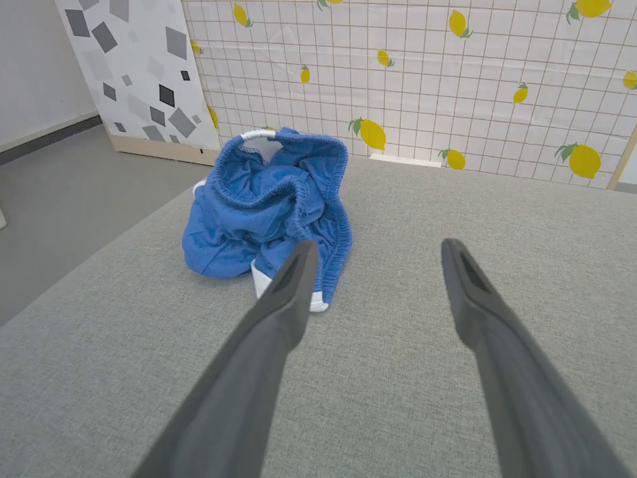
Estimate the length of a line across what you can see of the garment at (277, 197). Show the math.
True span ≈ 13.0 cm
Edges: (254, 288), (295, 130)
Apparent span = sqrt((295 - 254)^2 + (288 - 130)^2) = 163 px
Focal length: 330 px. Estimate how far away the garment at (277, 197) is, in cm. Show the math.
Distance = focal length * true span / apparent span = 330 * 13.0 / 163 = 26.3 cm
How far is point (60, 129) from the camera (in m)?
1.45
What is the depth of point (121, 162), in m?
1.29
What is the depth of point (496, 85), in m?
0.80
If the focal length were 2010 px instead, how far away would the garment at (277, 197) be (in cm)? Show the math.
Distance = focal length * true span / apparent span = 2010 * 13.0 / 163 = 160.3 cm
